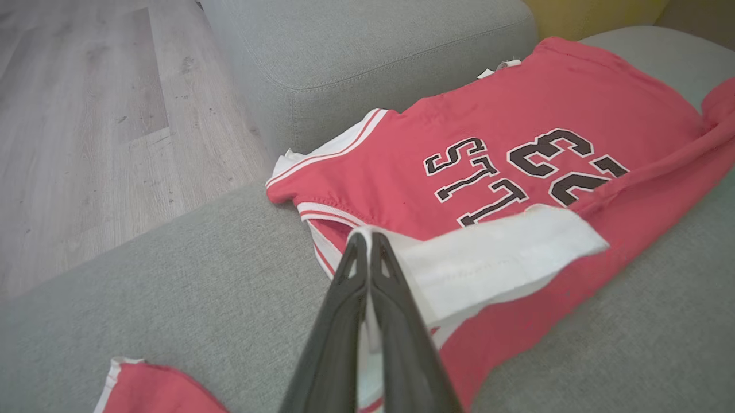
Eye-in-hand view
**Distance from camera: which is greater, the surface at (304,143) or the surface at (153,331)? Answer in JSON.**
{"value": "surface at (304,143)"}

**What is the depth value of the surface at (300,140)? In millimetres, please. No need to be exact. Answer in JSON.**
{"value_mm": 454}

**Tell me how far it is between the surface at (153,331) and the surface at (60,136). In millimetres, please. No need to be exact. Answer in JSON.**
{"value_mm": 1192}

**how far away is the surface at (411,38) from the camera in this shot
In millimetres, please. No need to be exact. Answer in JSON.**
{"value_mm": 449}

**From the camera's point of view, is the surface at (60,136) or the surface at (171,274) farther away? Answer in JSON.**
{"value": "surface at (60,136)"}

**How far away from the viewer does the surface at (229,267) sit? In millimetres, please. No need to be exact. Answer in JSON.**
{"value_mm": 220}

**Q: distance between the surface at (304,143) and the surface at (171,274)? In millimetres, please. No need to be exact. Answer in JSON.**
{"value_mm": 293}

